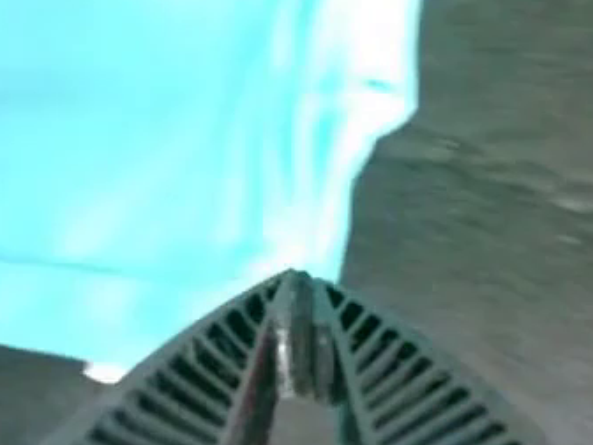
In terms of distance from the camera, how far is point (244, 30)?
214 mm

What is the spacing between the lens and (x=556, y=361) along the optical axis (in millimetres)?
222

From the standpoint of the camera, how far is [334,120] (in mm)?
212

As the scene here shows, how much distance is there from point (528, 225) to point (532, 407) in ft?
0.16

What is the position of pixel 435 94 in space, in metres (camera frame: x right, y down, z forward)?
(0.039, -0.036, 0.225)

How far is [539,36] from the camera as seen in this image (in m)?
0.23

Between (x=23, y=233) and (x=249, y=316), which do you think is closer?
(x=249, y=316)

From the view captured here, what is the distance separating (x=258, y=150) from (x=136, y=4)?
54 mm

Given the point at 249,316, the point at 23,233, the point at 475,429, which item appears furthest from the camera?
the point at 23,233

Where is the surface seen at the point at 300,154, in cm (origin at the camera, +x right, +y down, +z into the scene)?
(0.1, -1.8, 20.9)

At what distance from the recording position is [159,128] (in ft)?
0.69

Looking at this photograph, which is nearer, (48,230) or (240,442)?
(240,442)

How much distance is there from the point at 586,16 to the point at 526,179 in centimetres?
5.1

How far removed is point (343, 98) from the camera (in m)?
0.21

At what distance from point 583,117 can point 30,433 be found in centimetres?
17.4

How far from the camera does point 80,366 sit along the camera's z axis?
220mm

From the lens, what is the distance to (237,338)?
0.384 ft

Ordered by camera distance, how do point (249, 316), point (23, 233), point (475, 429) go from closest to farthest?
1. point (475, 429)
2. point (249, 316)
3. point (23, 233)

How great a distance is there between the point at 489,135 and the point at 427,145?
0.71 inches

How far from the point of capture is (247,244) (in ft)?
0.68

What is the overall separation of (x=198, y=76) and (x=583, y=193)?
11.2cm

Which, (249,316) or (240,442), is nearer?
(240,442)

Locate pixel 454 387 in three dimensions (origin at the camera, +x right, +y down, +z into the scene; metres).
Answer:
(0.019, 0.020, 0.099)
